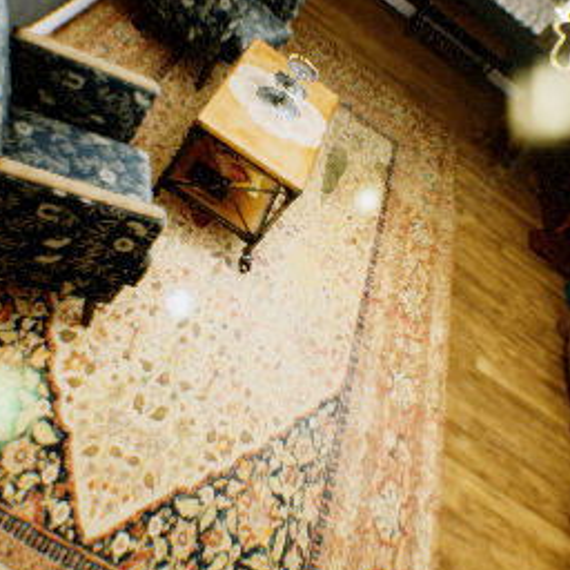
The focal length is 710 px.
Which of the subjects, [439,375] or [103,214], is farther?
[439,375]

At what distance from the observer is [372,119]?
663 centimetres

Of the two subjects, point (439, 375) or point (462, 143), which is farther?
point (462, 143)

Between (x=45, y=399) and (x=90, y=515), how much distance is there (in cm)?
53

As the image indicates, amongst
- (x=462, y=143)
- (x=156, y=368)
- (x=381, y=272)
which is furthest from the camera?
(x=462, y=143)

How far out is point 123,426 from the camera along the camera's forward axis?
3227 mm

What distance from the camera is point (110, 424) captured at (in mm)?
3181

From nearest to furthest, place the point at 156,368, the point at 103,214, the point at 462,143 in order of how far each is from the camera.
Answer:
1. the point at 103,214
2. the point at 156,368
3. the point at 462,143

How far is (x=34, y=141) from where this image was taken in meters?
3.16

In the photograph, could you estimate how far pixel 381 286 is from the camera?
5010mm

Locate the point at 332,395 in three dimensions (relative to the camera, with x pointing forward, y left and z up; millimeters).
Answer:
(4082, -271, -609)

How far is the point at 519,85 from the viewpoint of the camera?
31.0 ft

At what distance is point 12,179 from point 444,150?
5.37m

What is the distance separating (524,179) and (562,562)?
4.69 meters

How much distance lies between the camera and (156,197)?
4.26m

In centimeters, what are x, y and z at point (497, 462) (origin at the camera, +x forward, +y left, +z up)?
(460, -135, -111)

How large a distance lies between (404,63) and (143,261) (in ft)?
19.3

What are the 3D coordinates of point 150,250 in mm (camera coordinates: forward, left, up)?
(3164, 599, 165)

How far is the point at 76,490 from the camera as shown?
293cm

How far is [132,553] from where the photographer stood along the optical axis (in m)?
2.90

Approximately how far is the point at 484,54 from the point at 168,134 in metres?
6.09

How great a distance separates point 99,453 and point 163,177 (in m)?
1.61

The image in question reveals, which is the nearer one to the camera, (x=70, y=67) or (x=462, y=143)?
(x=70, y=67)
